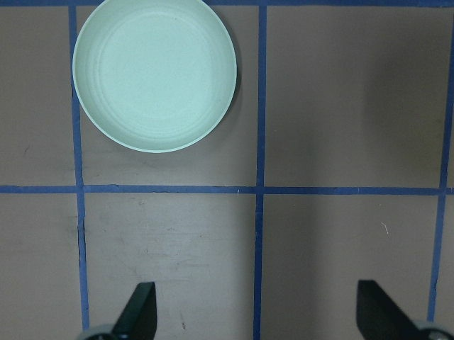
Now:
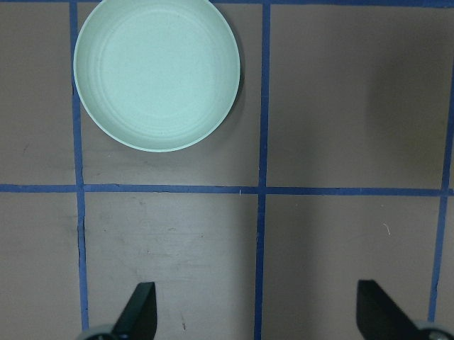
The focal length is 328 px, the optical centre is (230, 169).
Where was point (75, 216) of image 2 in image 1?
[75, 216]
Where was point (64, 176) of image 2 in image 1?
[64, 177]
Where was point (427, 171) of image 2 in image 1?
[425, 170]
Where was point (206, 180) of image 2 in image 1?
[204, 181]
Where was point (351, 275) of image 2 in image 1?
[351, 275]
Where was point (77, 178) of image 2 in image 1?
[77, 179]
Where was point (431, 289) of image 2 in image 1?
[430, 288]
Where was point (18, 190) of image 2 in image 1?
[19, 191]
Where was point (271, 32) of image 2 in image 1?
[267, 33]
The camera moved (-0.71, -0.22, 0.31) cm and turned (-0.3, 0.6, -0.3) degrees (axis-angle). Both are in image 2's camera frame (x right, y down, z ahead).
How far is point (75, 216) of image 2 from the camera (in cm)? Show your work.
Same point in image 1: (75, 216)
Lens distortion: small
With the camera's turn undone = (75, 216) rotated by (0.3, -0.6, 0.3) degrees = (71, 214)
Disparity in x = 71 - 75 = -4 px, too small to triangulate
Depth ≈ 44.4 cm
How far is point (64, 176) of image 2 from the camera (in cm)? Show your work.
Same point in image 1: (64, 177)
Lens distortion: small
With the camera's turn undone = (64, 177) rotated by (0.3, -0.6, 0.3) degrees = (60, 174)
Disparity in x = 60 - 64 = -4 px, too small to triangulate
Depth ≈ 43.7 cm
